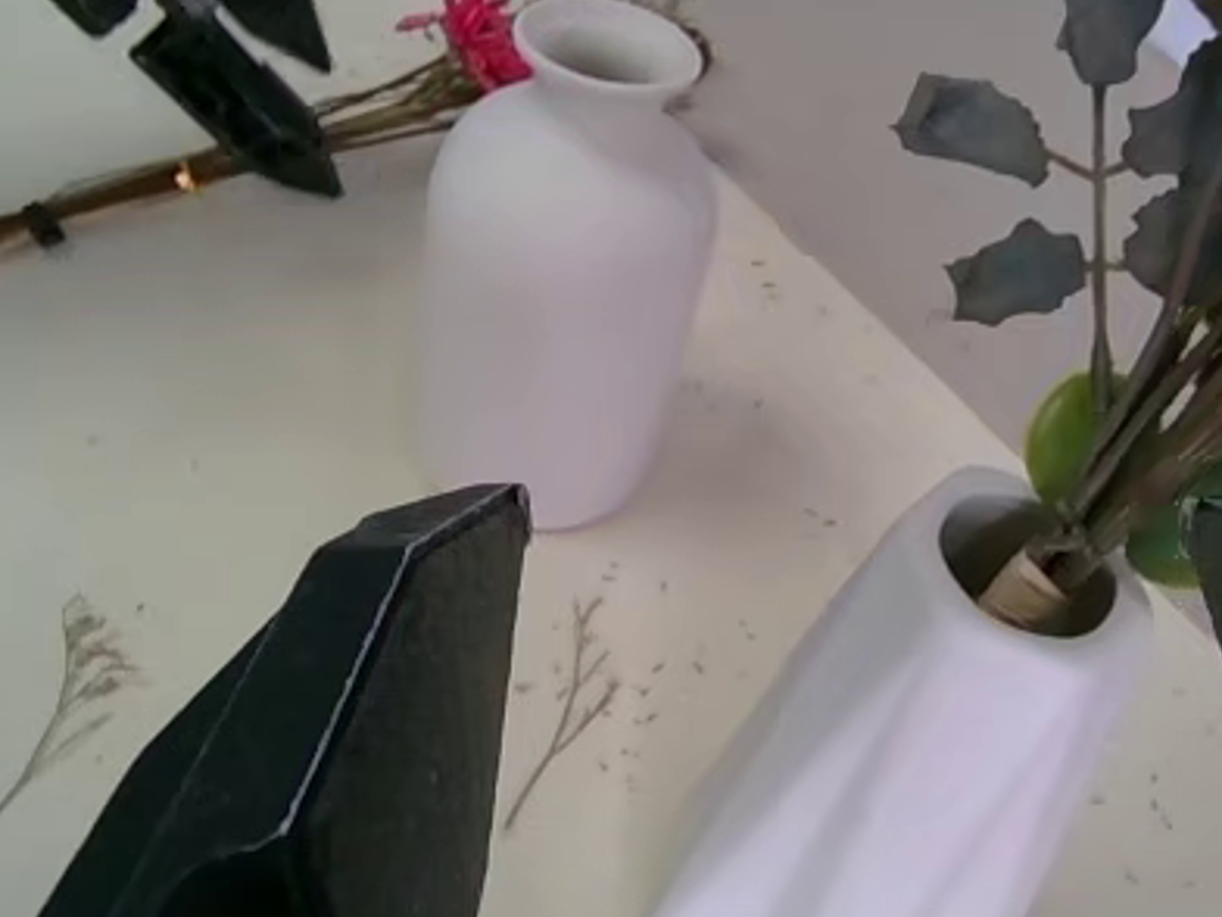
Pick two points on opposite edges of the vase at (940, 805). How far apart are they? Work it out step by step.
Real size ≈ 6.0 cm
Opposite edges: (753, 713), (1052, 860)
Apparent size = √((1052 - 753)² + (860 - 713)²) = 333 px
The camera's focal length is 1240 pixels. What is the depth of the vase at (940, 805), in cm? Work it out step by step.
Distance = focal length · real size / apparent size = 1240 · 6.0 / 333 = 22.3 cm
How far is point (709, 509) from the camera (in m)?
0.391
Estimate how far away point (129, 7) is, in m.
0.372
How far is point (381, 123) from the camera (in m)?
0.461
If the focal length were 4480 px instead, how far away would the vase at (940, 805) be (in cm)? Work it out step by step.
Distance = focal length · real size / apparent size = 4480 · 6.0 / 333 = 80.7 cm
